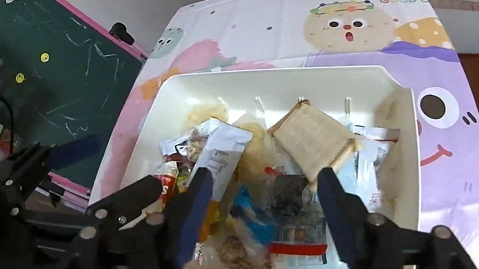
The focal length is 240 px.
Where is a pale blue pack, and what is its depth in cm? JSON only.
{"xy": [316, 268], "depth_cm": 16.5}
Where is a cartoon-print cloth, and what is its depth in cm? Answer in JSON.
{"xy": [440, 60], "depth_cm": 29.8}
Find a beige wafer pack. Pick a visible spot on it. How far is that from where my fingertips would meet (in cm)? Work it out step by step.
Where the fingertips would meet: pixel (266, 176), depth ≈ 12.9 cm
Beige wafer pack: pixel (315, 142), depth ≈ 22.0 cm
Ahead = object depth − fingertip depth = 22.0 − 12.9 = 9.1 cm
Right of the fingertips ≈ 4.6 cm
Down from the fingertips ≈ -0.6 cm
Distance = √(ahead² + right² + down²) = √(9.1² + 4.6² + (-0.6)²) = 10.2 cm
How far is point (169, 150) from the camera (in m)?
0.300
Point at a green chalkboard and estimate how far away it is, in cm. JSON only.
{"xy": [64, 72], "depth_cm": 52.1}
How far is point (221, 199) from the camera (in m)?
0.233
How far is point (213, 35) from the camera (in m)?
0.499
